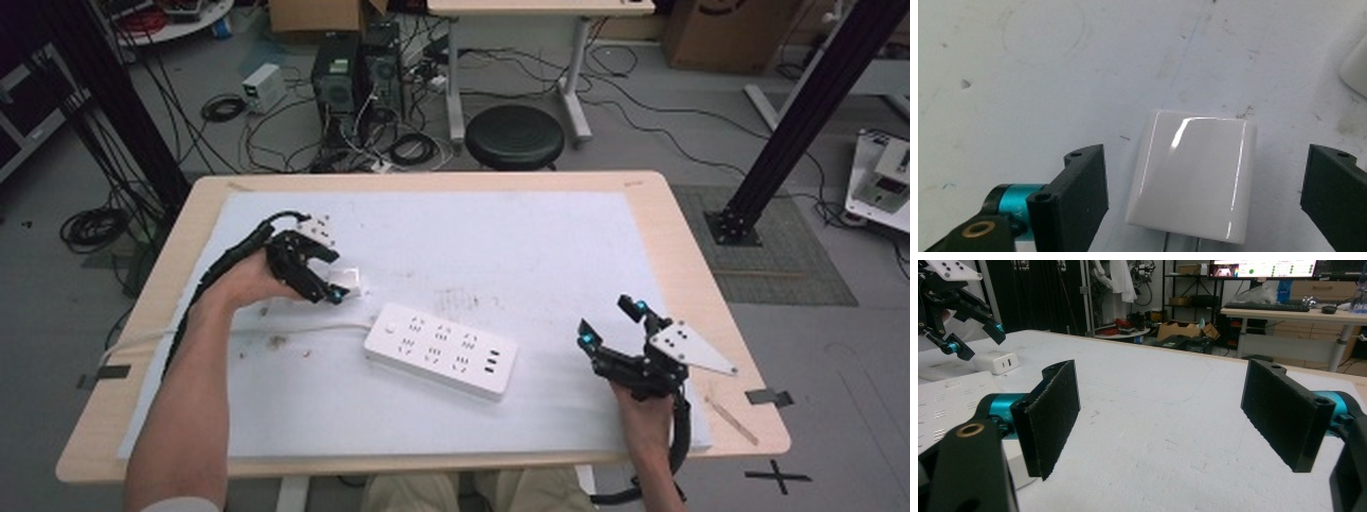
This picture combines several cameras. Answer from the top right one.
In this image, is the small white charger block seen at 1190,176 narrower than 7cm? yes
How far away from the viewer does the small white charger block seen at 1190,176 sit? 11.1cm
